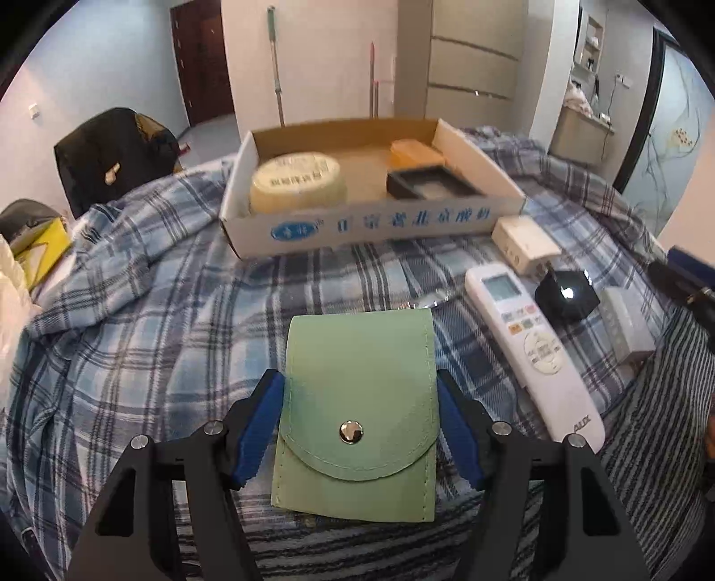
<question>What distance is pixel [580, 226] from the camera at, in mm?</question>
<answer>It's about 240 millimetres away.</answer>
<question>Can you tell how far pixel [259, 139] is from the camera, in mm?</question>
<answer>I'd say 266 millimetres.</answer>
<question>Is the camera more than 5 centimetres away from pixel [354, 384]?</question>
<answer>Yes.</answer>
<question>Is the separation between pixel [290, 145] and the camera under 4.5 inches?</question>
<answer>No.</answer>
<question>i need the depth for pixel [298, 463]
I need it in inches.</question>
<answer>Looks like 3.9 inches.</answer>
